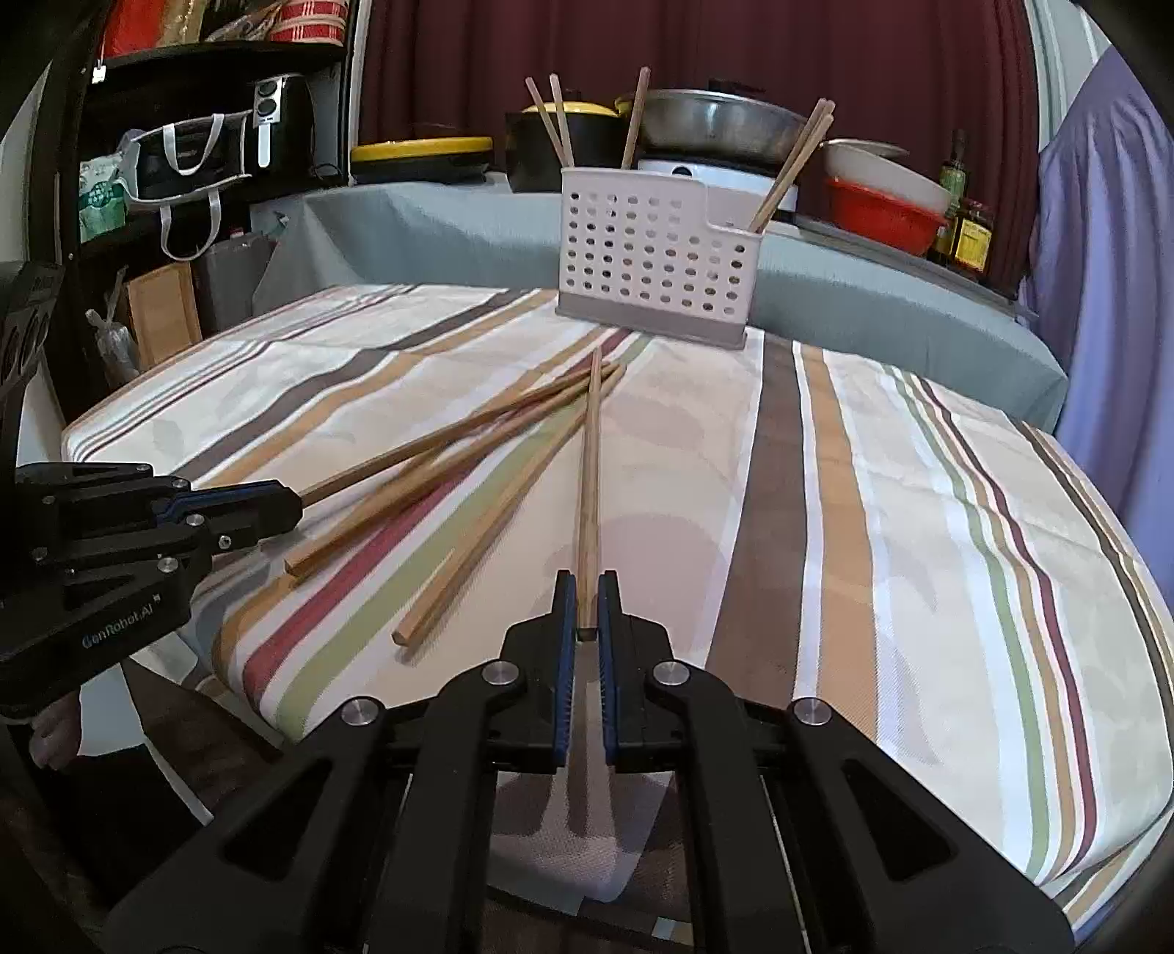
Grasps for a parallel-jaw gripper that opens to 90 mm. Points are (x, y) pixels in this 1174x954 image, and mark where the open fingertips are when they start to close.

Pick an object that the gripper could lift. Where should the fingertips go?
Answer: [[382, 576], [500, 621]]

